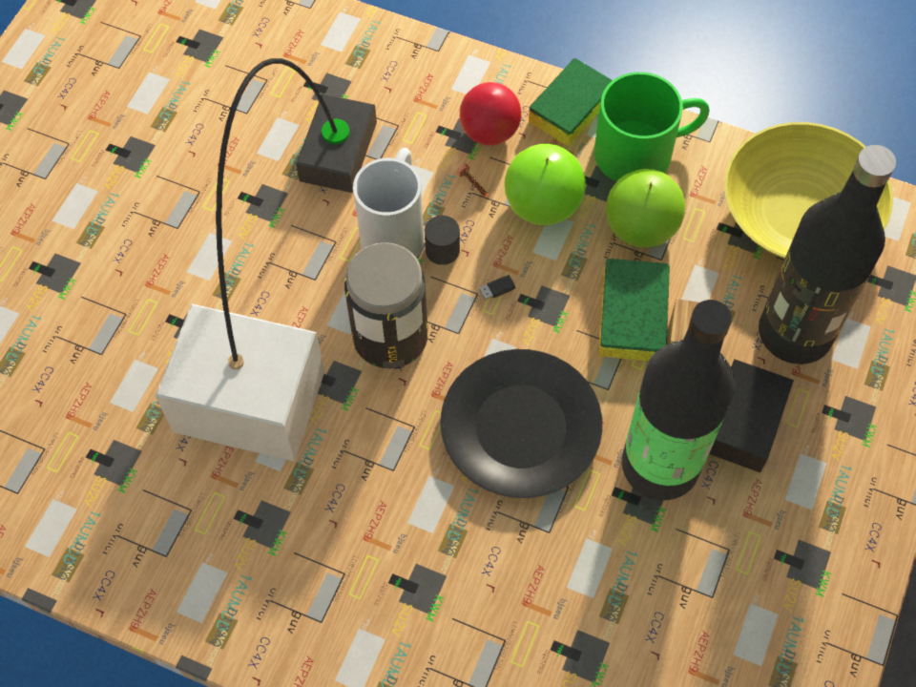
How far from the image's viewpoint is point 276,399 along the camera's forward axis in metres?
1.24

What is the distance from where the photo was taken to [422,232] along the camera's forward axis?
1390mm

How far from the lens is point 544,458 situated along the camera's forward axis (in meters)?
1.30

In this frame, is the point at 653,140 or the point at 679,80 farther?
the point at 679,80

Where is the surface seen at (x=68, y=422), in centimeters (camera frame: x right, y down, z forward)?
(-38.1, 7.7, 132.7)

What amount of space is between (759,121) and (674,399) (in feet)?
4.43

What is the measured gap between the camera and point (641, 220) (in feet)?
4.45

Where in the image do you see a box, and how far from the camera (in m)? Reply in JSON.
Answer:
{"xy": [752, 416], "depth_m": 1.286}

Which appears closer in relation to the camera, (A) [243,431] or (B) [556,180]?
(A) [243,431]

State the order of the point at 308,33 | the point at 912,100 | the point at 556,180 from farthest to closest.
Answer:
the point at 912,100, the point at 308,33, the point at 556,180

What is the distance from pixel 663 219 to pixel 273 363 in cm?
41.5

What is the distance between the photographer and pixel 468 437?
1308 millimetres

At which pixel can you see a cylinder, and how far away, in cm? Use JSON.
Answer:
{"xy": [442, 239], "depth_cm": 137.3}

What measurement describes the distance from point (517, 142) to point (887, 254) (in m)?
0.41

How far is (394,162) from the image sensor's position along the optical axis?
134.3cm

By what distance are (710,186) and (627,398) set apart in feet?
0.88

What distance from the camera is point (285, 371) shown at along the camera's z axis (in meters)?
1.25

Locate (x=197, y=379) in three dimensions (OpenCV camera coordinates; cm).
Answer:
(-23.9, 3.3, 124.8)

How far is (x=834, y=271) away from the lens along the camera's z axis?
46.77 inches
